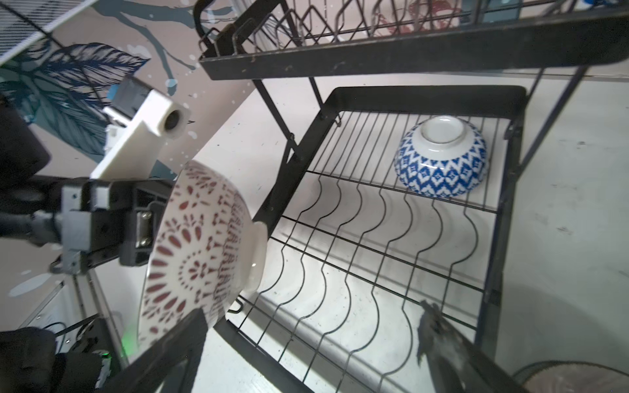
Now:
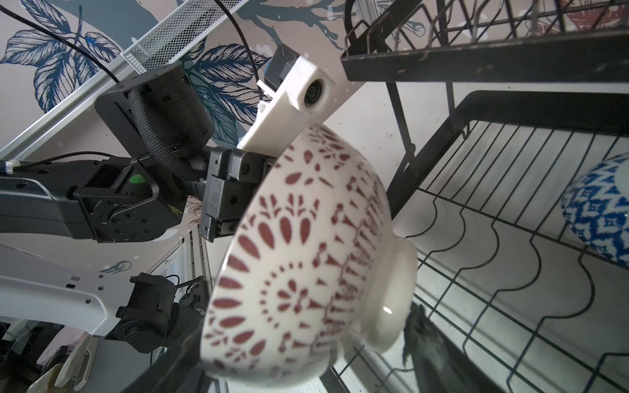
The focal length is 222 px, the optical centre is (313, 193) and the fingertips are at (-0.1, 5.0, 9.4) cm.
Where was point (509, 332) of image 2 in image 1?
[372, 259]
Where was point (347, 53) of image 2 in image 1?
[203, 56]
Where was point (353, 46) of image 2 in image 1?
[208, 49]
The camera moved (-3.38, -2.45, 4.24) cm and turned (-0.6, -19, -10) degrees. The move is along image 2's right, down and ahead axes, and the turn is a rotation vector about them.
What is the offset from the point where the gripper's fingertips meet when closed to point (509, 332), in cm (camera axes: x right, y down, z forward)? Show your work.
In image 1: (372, 259)
Lens distortion: small
Corrected for the turn = (372, 259) rotated by (0.6, 19, 10) degrees = (446, 284)
Disparity in x = 446 − 509 = -63 px
Pixels from centre = 446 − 313 = 133 px
Depth = (focal length × move right − pixels from centre × move ahead) ÷ disparity = (222 × (-3.38) − 133 × 4.24) ÷ (-63) = (-750.36 − 563.92) ÷ (-63) = -1314.28 ÷ (-63) = 20.9 cm
Right of the camera ≈ 18.6 cm
Down from the camera ≈ 12.4 cm
Offset = (right, down, depth) − fingertips = (18.6, 12.4, 20.9) − (-0.1, 5.0, 9.4) = (18.7, 7.4, 11.5) cm
Between the fingers? no
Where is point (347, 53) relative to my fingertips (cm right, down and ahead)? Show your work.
In image 1: (203, 56)
Lens distortion: small
Corrected for the turn = (203, 56) rotated by (0.6, 19, 10) degrees = (306, 55)
Disparity in x = 306 − 347 = -41 px
Pixels from centre = 306 − 313 = -7 px
Depth = (focal length × move right − pixels from centre × move ahead) ÷ disparity = (222 × (-3.38) − (-7) × 4.24) ÷ (-41) = (-750.36 − (-29.68)) ÷ (-41) = -720.68 ÷ (-41) = 17.6 cm
Right of the camera ≈ 2.7 cm
Down from the camera ≈ -10.4 cm
Offset = (right, down, depth) − fingertips = (2.7, -10.4, 17.6) − (-0.1, 5.0, 9.4) = (2.8, -15.4, 8.2) cm
Between the fingers? no
